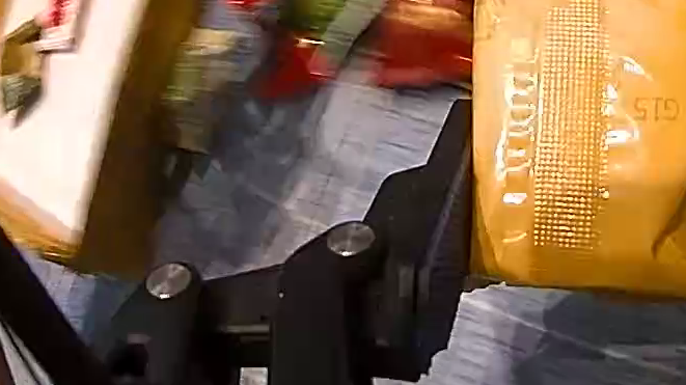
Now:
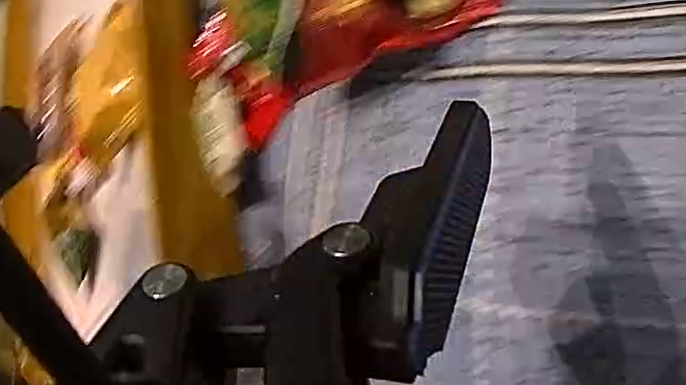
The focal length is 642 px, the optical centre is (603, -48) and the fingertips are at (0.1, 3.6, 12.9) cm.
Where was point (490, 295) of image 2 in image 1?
[494, 298]
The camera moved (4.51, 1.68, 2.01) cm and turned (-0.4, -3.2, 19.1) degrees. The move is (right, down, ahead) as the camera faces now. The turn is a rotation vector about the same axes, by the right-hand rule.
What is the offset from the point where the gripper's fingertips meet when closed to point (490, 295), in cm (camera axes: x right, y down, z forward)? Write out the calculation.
Match in image 1: (494, 298)
Lens distortion: too large to triangulate
Depth by eye ≈ 16.4 cm
Right of the camera ≈ -3.2 cm
Down from the camera ≈ 9.9 cm
From the fingertips = (right, down, depth) − fingertips = (-3.2, 9.9, 16.4) − (0.1, 3.6, 12.9) = (-3.3, 6.3, 3.5) cm
Would closing now pinch that exact spot? no
